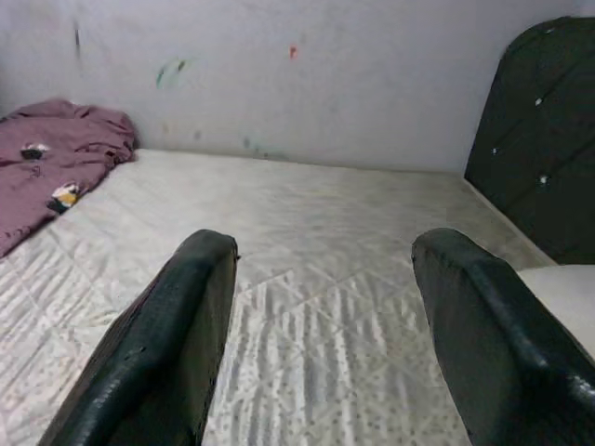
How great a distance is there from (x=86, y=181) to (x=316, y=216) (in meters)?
0.65

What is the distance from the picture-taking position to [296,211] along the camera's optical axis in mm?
1066

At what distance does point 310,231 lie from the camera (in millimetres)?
975

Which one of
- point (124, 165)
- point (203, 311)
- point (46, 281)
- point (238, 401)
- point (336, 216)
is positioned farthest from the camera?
point (124, 165)

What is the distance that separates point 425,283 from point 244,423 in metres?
0.50

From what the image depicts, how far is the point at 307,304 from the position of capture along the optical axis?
2.410ft

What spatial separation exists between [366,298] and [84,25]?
48.91 inches

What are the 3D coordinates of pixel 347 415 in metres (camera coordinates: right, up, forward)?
(0.069, -0.280, 0.538)

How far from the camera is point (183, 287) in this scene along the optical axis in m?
0.07

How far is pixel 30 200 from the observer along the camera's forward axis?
946 millimetres

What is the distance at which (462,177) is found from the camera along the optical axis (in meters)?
1.41

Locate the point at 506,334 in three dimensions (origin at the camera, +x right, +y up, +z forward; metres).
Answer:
(0.034, -0.019, 0.063)

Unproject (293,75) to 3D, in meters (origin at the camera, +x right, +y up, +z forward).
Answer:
(-0.017, 0.486, 1.297)

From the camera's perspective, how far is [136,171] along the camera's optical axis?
1208 mm

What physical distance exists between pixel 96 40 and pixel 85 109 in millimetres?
229

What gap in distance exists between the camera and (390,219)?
1.07m

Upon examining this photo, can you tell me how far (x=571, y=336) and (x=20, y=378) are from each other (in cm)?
68.9

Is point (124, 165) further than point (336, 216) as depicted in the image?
Yes

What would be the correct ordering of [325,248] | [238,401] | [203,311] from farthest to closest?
[325,248]
[238,401]
[203,311]

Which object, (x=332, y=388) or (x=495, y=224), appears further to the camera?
(x=495, y=224)

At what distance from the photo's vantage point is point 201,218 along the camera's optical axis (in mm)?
982

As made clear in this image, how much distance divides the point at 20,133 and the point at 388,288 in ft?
3.93

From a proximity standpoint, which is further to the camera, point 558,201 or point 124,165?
point 124,165
